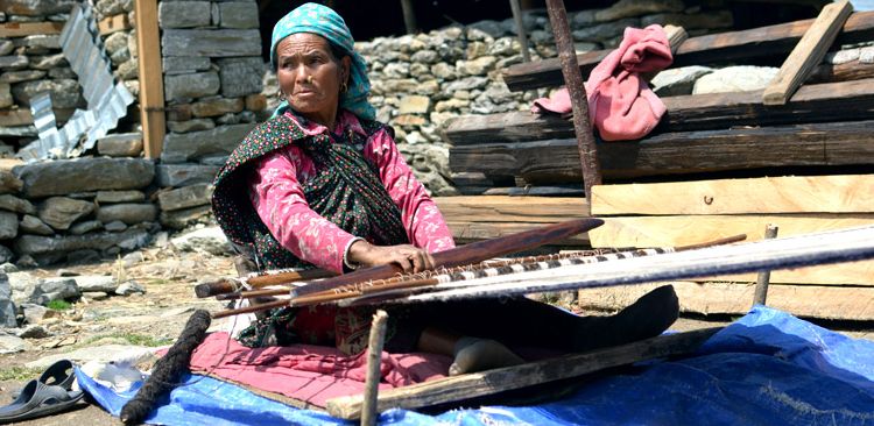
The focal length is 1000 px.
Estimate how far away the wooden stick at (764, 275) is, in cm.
432.0
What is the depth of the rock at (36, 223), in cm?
829.7
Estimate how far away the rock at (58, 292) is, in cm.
680.9
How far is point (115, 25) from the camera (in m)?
9.109
